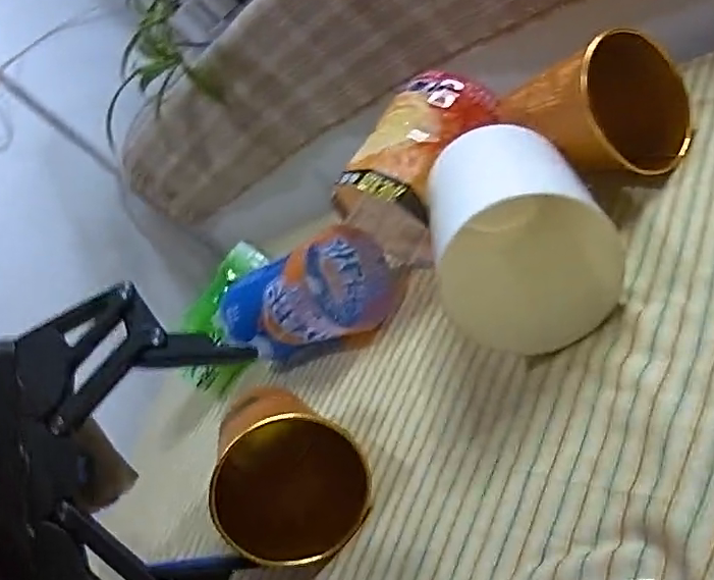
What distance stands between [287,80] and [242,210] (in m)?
0.219

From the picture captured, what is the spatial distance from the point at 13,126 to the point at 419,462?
662mm

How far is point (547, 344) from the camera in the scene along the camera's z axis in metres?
0.250

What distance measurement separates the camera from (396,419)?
305mm

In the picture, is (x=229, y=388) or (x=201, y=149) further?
(x=201, y=149)

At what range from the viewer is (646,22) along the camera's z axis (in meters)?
0.340

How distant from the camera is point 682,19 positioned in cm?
32.6

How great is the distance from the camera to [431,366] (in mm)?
313

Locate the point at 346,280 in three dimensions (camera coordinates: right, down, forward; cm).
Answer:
(-0.6, -0.6, 37.1)

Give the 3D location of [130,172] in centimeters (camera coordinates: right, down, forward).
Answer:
(-27.5, -15.1, 72.5)

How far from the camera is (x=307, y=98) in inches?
20.82

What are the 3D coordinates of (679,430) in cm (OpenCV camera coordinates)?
(10.4, 4.2, 18.0)

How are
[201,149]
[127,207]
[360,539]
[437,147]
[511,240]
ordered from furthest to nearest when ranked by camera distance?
[127,207] → [201,149] → [437,147] → [360,539] → [511,240]

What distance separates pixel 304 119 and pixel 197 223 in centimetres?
26.8

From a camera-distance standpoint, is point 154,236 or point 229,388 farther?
point 154,236

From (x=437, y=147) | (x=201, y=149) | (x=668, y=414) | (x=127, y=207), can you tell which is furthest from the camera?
(x=127, y=207)

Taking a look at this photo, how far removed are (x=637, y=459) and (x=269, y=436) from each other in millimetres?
164

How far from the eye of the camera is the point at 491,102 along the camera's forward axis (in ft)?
1.132

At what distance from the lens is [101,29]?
0.750 metres

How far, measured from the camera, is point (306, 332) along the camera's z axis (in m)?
0.387

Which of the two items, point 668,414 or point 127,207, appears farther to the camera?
point 127,207

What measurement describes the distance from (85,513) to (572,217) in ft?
0.779
